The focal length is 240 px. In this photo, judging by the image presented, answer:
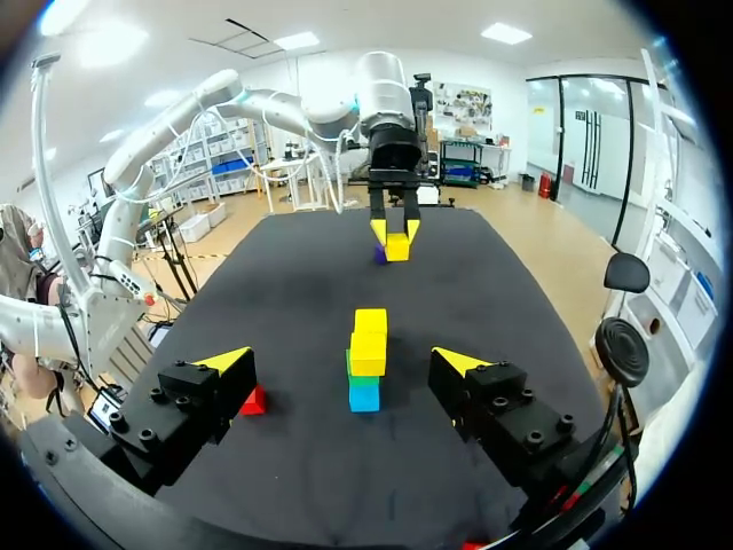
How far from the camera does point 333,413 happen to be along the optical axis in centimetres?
22.7

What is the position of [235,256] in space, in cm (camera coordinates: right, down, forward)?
(-28.1, -2.6, 54.3)

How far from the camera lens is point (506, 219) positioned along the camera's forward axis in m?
2.42

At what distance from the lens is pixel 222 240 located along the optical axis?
2.50 meters

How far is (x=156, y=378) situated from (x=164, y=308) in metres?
1.68

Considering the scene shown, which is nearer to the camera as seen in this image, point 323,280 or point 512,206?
point 323,280

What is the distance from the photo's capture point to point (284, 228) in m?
0.65

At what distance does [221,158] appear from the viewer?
3.92 meters

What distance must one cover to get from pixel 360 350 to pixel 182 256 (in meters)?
1.52

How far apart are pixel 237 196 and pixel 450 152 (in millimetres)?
3932

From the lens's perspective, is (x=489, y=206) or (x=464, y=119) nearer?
(x=489, y=206)

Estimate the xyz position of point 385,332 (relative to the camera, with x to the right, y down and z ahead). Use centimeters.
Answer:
(3.1, 5.9, 21.1)

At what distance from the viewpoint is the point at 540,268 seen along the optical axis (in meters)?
1.60

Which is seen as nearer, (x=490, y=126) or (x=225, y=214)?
(x=225, y=214)

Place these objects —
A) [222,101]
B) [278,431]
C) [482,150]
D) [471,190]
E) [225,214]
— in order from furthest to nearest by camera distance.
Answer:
[482,150]
[471,190]
[225,214]
[222,101]
[278,431]

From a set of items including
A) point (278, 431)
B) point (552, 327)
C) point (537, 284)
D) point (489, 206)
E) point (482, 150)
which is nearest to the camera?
point (278, 431)

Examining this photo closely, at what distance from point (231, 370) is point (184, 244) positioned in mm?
3231

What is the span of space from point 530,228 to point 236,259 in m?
2.90

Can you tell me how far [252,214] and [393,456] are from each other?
3.34 meters

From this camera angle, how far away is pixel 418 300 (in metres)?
0.37

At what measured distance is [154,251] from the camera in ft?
8.29

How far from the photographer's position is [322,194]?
10.093 ft

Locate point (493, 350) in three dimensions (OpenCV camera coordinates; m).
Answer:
(0.189, 0.111, 0.270)
